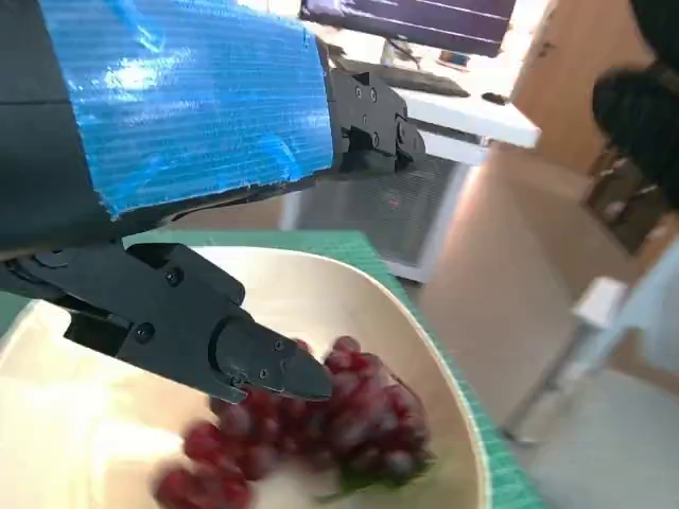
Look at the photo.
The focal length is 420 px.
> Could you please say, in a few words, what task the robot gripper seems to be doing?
Picking up or placing grapes
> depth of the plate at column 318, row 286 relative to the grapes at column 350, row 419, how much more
Around 102 mm
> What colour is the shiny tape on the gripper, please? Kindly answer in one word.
Blue
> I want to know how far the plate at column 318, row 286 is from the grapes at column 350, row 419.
Around 121 mm
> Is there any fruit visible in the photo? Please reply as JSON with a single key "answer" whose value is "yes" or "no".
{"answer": "yes"}
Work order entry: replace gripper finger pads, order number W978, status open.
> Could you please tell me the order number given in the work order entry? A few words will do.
Order number W978
